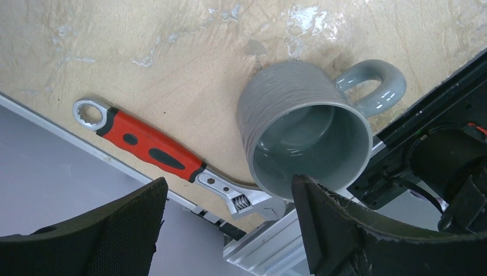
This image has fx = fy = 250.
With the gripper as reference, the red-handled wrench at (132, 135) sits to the left.
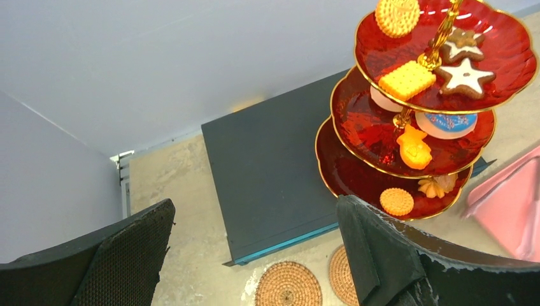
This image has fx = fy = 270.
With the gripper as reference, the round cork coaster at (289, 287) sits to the right.
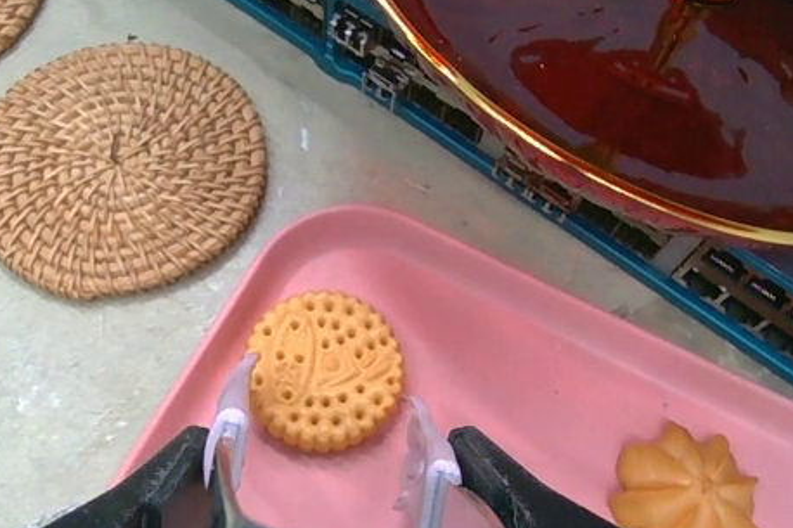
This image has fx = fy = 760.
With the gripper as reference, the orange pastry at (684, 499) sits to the right.
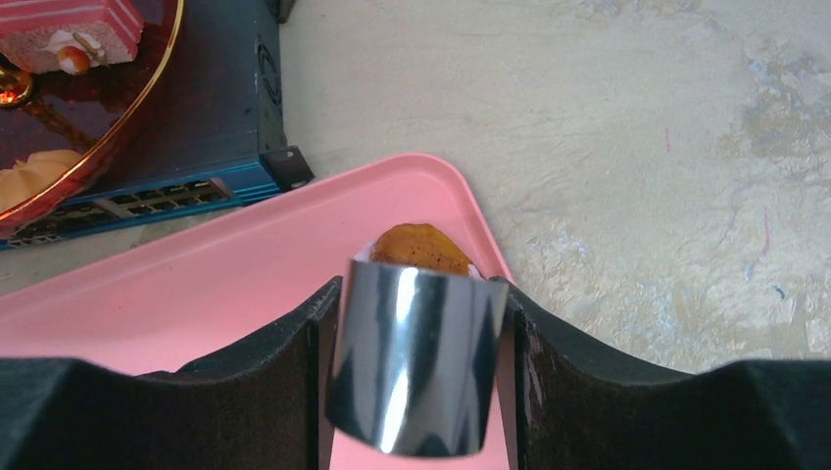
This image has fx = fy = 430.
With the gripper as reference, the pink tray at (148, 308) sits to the left.
